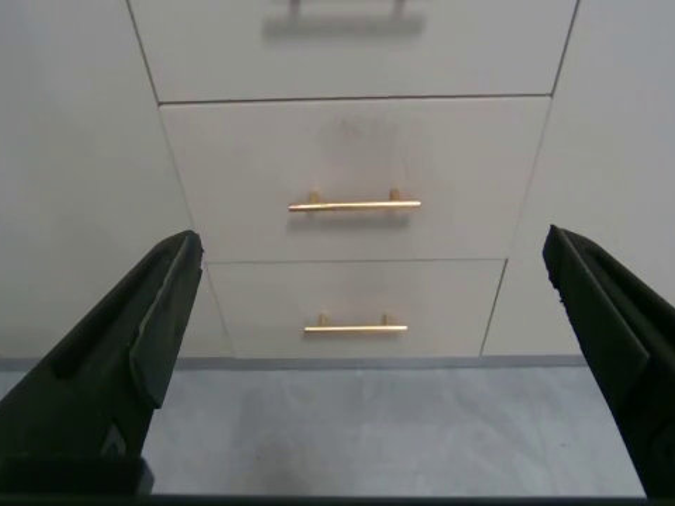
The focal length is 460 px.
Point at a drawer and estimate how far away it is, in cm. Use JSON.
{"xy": [232, 49], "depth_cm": 45.9}
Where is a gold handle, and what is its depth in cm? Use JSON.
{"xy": [312, 205], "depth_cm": 57.7}
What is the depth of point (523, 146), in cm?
54.5
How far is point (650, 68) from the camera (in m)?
0.482
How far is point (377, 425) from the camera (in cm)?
76.0
